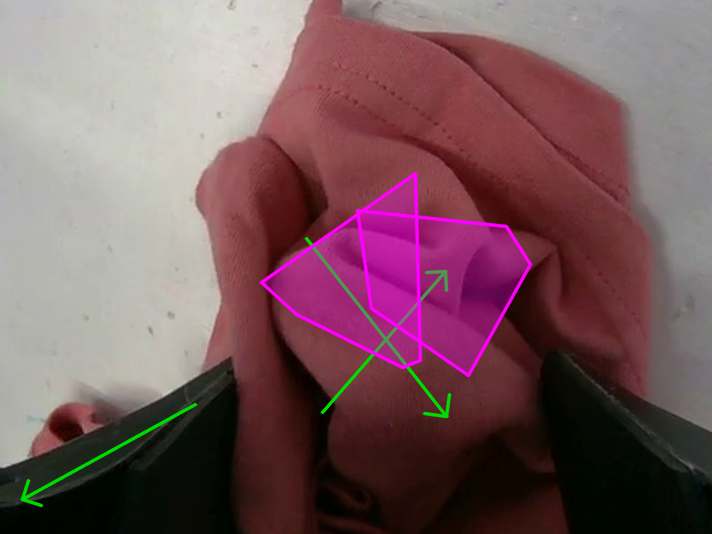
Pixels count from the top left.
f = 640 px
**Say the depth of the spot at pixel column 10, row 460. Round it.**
14 inches

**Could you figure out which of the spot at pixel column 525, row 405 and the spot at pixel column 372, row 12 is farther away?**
the spot at pixel column 372, row 12

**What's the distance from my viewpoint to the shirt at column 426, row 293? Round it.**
5 inches

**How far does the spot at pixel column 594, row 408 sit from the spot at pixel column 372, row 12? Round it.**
4 inches

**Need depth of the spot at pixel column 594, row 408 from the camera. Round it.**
4 inches

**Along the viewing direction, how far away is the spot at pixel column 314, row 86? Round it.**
6 inches

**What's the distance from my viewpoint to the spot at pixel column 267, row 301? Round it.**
5 inches

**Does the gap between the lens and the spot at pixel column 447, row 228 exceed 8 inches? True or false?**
false

